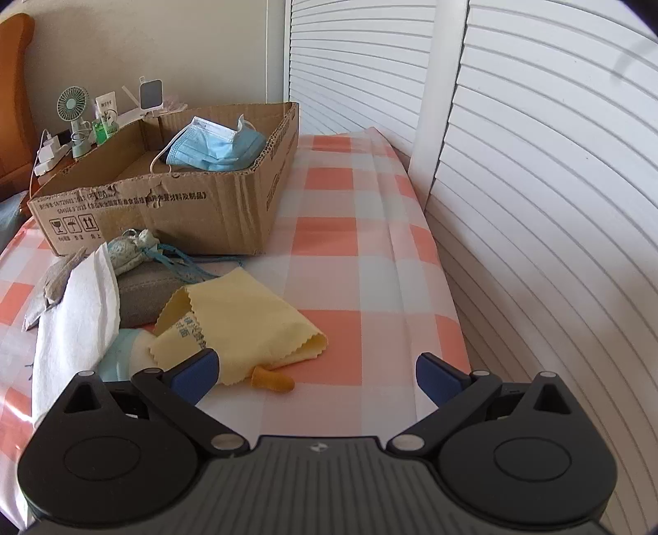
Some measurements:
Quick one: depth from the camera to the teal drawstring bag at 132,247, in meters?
0.203 meters
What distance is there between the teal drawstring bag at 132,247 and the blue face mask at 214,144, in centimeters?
17.7 centimeters
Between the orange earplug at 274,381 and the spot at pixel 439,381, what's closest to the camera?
the spot at pixel 439,381
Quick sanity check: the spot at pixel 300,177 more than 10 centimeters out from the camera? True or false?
true
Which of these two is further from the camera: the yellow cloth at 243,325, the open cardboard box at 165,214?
the open cardboard box
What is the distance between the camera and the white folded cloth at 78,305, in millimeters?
147 millimeters
